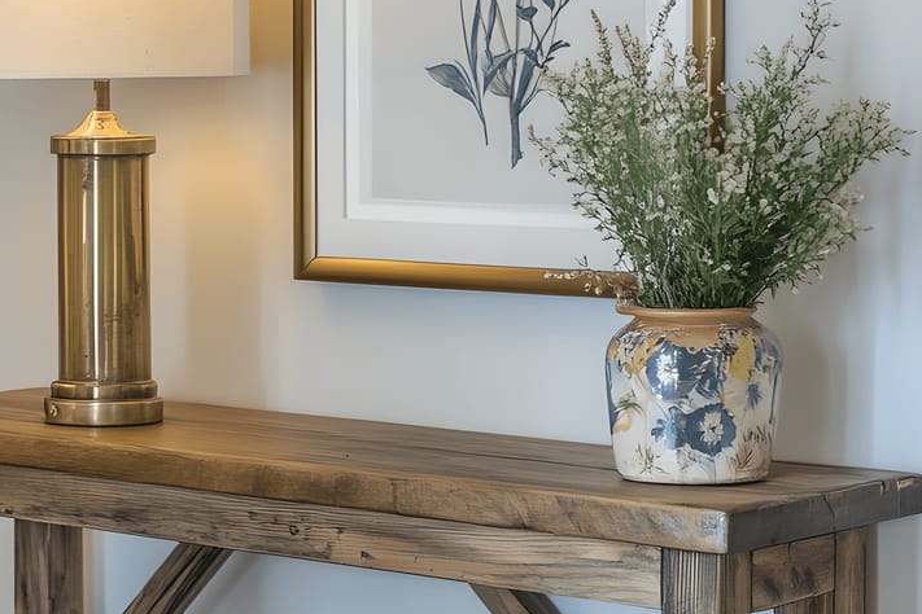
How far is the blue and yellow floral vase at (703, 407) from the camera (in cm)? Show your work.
Opposite edges: (690, 309), (690, 486)
Actual size ≈ 17.4 cm
Apparent size = 486 - 309 = 177 px
Focal length ≈ 2220 px
Distance = focal length × actual size / apparent size = 2220 × 17.4 / 177 = 218.2 cm
